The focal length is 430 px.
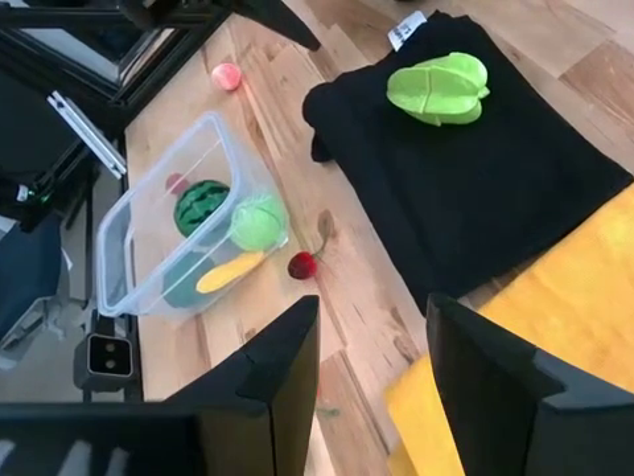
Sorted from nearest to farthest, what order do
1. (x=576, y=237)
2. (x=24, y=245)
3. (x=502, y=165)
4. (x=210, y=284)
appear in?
(x=576, y=237)
(x=502, y=165)
(x=210, y=284)
(x=24, y=245)

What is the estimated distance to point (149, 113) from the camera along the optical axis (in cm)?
67.7

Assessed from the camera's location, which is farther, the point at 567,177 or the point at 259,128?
the point at 259,128

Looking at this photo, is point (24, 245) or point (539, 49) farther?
point (24, 245)

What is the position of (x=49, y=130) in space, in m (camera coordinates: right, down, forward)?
(-0.427, -0.172, 0.703)

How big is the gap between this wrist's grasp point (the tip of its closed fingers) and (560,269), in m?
0.165

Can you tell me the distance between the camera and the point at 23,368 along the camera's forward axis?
6.013 ft

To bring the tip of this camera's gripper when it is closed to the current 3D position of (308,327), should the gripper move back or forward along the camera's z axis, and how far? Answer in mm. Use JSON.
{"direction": "back", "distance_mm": 23}

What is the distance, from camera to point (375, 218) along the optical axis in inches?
12.22

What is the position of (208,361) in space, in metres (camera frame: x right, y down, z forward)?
(-0.096, 0.110, 0.385)

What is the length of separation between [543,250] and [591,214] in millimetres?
31

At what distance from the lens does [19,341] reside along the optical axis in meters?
1.629

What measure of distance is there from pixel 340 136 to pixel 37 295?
5.076 ft

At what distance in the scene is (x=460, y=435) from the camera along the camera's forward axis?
83 mm

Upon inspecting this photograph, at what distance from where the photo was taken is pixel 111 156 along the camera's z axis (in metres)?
0.648

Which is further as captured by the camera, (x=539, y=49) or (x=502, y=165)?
(x=539, y=49)

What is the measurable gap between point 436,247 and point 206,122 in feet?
0.738

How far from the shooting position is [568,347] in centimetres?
20.8

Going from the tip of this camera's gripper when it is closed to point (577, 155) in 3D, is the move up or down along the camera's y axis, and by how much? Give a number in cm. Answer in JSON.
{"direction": "up", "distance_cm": 6.7}

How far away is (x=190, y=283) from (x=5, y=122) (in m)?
0.533

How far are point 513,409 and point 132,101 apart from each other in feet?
2.462

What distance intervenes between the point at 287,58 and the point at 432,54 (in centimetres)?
20.4

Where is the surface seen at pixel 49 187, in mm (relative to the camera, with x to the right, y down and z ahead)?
(-472, -90, 777)

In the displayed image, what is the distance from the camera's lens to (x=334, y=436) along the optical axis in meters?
0.283

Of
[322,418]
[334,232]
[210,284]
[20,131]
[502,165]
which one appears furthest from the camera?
[20,131]

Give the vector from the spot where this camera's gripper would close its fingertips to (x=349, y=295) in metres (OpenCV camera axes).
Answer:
(0.008, 0.024, 0.209)

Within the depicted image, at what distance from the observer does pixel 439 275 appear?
0.876ft
